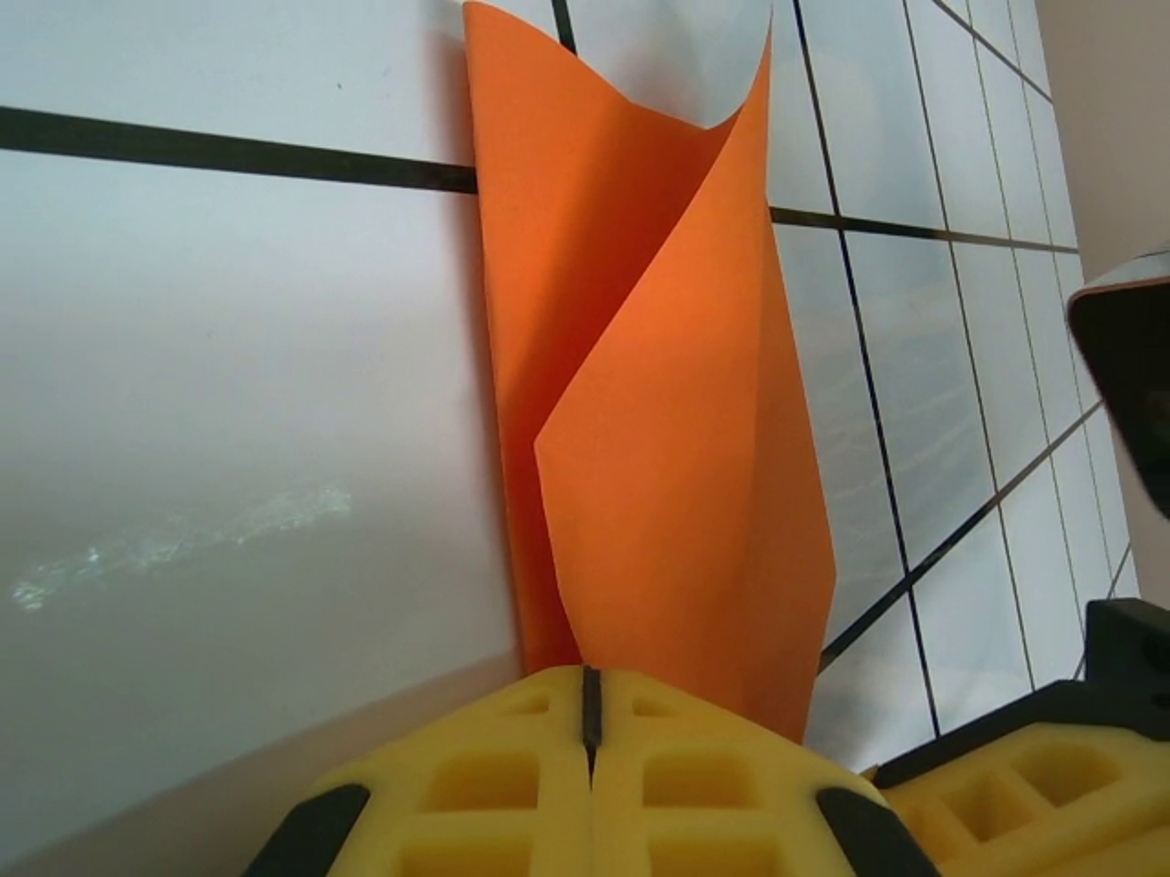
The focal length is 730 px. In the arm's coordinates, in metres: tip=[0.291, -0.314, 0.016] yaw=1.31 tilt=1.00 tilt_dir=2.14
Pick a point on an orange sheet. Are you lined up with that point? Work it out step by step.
Orange sheet: pixel (668, 530)
Where the gripper would land if lowered vertically: (541, 698)
Offset right in the image ≈ 0.020 m
Offset up in the image ≈ 0.024 m
Image right, in the arm's axes = (cos(yaw), sin(yaw)) = (cos(1.31), sin(1.31)) = (0.258, 0.966)
Image up, in the arm's axes = (-sin(yaw), cos(yaw)) = (-0.966, 0.258)
Move = offset right · image right + offset up · image up = 0.020 · (0.258, 0.966) + 0.024 · (-0.966, 0.258) = (-0.018, 0.026) m
Goal = tip + move = (0.291, -0.314) + (-0.018, 0.026) = (0.273, -0.288) m
Distance to move = √((-0.018)² + 0.026²) = 0.032 m
Lined up (within 0.02 m)? 0.032 ≥ 0.02, so no
